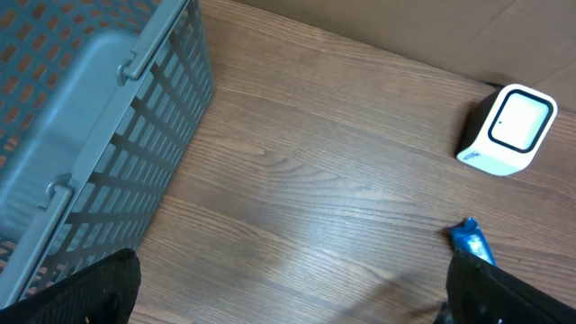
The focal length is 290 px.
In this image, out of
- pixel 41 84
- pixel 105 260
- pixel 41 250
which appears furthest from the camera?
pixel 41 84

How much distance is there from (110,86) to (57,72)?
0.08m

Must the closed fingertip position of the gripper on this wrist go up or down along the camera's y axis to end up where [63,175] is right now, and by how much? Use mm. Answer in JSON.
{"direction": "up", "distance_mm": 25}

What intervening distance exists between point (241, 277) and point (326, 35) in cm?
44.4

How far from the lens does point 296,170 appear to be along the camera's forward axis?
48.5cm

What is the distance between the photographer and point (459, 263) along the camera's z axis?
85mm

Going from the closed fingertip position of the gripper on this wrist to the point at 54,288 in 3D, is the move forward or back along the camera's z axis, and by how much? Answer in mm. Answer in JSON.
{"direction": "back", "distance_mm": 29}

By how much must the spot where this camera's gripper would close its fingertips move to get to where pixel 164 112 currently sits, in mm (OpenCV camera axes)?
(-136, -89, 223)

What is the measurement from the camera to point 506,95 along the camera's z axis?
0.43 meters

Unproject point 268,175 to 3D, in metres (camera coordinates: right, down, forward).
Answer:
(-0.035, 0.019, 0.482)

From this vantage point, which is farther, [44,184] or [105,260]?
[44,184]

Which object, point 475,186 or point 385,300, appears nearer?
point 385,300

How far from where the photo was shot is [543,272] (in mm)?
470

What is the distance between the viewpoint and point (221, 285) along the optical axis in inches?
17.53

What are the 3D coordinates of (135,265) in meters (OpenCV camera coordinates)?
(-0.050, 0.033, 0.093)

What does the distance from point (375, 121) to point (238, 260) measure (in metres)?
0.33

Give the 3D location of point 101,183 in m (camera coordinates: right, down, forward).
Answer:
(-0.163, 0.017, 0.251)

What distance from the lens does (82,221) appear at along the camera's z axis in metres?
0.24

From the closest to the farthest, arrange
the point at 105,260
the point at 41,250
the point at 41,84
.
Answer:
the point at 105,260 → the point at 41,250 → the point at 41,84

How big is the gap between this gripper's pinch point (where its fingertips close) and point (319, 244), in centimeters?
38.3

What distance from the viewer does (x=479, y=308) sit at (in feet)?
0.24

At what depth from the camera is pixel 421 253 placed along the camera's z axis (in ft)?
1.53

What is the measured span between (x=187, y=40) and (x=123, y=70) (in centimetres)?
10.7

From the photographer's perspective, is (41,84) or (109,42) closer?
(41,84)

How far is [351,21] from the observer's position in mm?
503

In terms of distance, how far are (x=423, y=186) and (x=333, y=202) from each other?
0.511 ft

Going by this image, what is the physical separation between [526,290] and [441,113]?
51.3 centimetres
